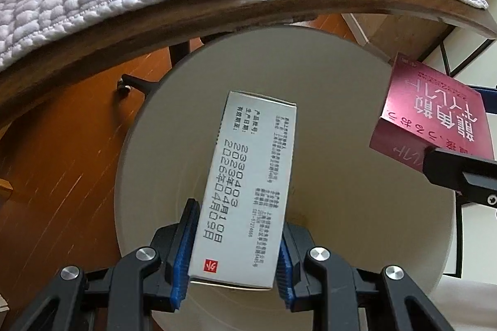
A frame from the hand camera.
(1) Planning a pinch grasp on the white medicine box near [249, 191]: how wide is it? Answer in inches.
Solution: 1.2
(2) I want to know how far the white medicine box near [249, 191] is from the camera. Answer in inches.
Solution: 3.6
